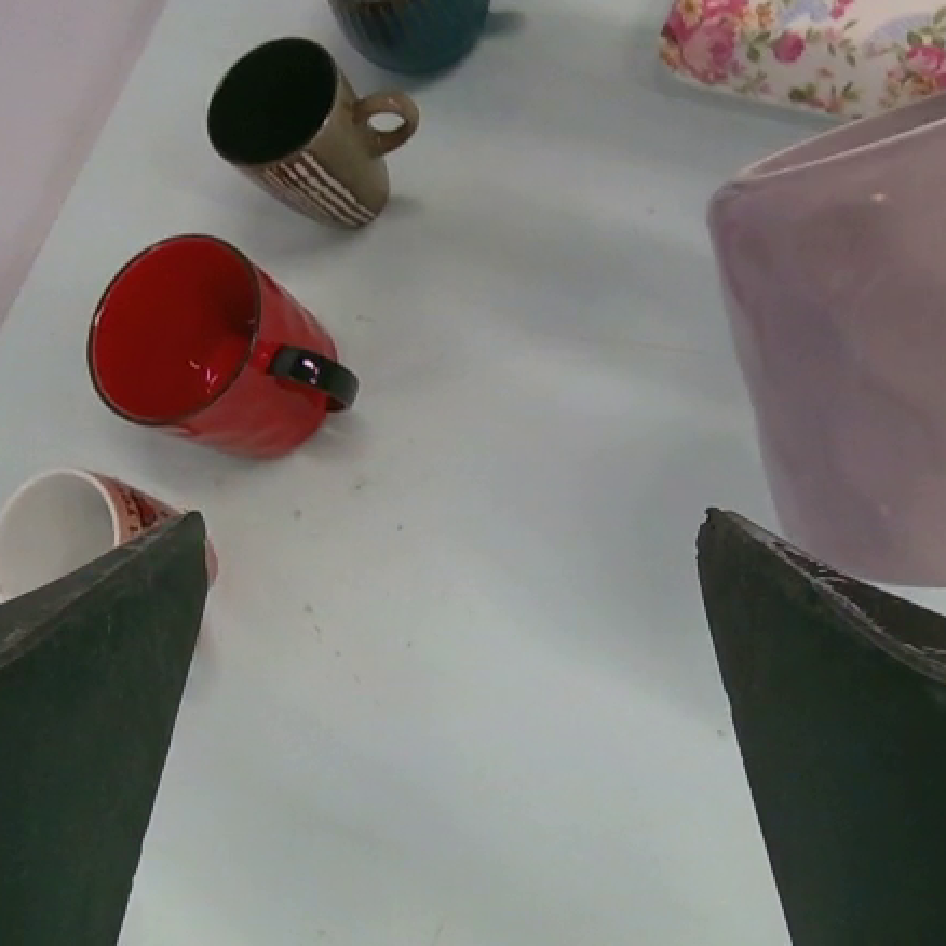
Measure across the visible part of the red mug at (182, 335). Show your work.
Real span ≈ 11.6 cm
Endpoints: (114, 276), (303, 441)
Span in the image = √((303 - 114)² + (441 - 276)²) = 251 px
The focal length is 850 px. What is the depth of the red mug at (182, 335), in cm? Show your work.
Depth = focal length · real span / span in the image = 850 · 11.6 / 251 = 39.3 cm
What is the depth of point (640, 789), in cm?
34.2
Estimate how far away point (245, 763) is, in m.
0.400
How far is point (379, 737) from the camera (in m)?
0.382
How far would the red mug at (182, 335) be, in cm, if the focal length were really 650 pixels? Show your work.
Depth = focal length · real span / span in the image = 650 · 11.6 / 251 = 30.0 cm
